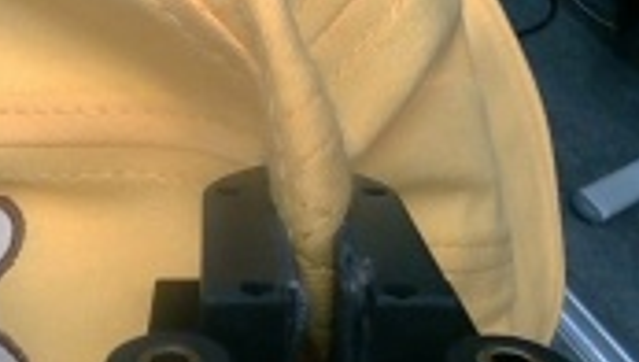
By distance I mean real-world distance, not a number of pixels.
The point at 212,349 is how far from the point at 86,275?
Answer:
5.4 centimetres
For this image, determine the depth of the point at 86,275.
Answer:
12.0 centimetres
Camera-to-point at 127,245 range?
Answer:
12.0 centimetres
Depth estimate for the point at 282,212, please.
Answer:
10.0 centimetres
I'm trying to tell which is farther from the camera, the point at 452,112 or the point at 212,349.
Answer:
the point at 452,112
